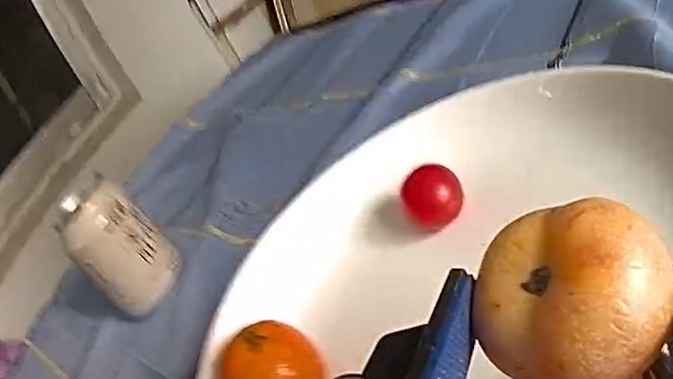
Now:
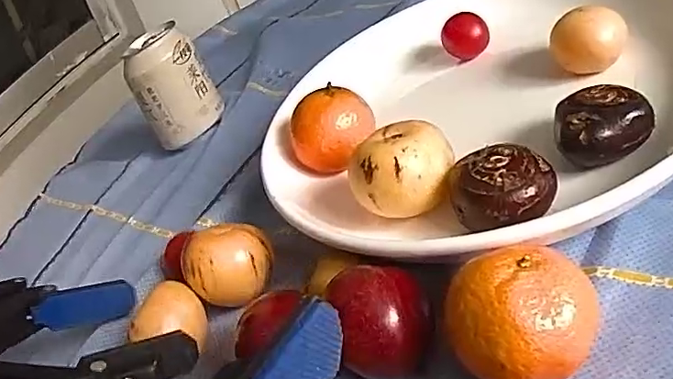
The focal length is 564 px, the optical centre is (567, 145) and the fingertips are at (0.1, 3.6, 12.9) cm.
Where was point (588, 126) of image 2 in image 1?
out of view
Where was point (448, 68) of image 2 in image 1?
[414, 242]
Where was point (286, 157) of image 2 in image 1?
out of view
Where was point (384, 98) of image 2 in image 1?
[334, 292]
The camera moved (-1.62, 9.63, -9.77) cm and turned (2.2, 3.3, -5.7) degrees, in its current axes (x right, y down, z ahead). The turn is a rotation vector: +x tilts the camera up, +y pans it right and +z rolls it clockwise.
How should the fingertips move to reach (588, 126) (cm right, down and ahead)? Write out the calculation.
In image 1: out of view, so can't triangulate
Depth by eye ≈ 23.2 cm
Right of the camera = (x - centre x) * depth / focal length = (588 - 567) * 23.2 / 564 = 0.9 cm
Down from the camera = (y - centre y) * depth / focal length = (126 - 145) * 23.2 / 564 = -0.8 cm
From the fingertips = (right, down, depth) - fingertips = (0.9, -0.8, 23.2) - (0.1, 3.6, 12.9) = (0.8, -4.4, 10.3) cm
Between the fingers? no
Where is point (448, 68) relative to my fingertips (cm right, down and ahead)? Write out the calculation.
In image 1: (414, 242)
Lens distortion: small
With the camera's turn undone = (414, 242) rotated by (-2.2, -3.3, 5.7) degrees = (367, 249)
Parallax in y = 249 - 68 = 181 px
Pixels from centre = 249 - 145 = 104 px
Depth = (focal length * move down - pixels from centre * move ahead) / parallax = (564 * 9.63 - 104 * (-9.77)) / 181 = (5431.32 - (-1016.08)) / 181 = 6447.4 / 181 = 35.6 cm
Right of the camera ≈ -7.7 cm
Down from the camera ≈ -5.0 cm
From the fingertips = (right, down, depth) - fingertips = (-7.7, -5.0, 35.6) - (0.1, 3.6, 12.9) = (-7.8, -8.6, 22.7) cm
Between the fingers? no
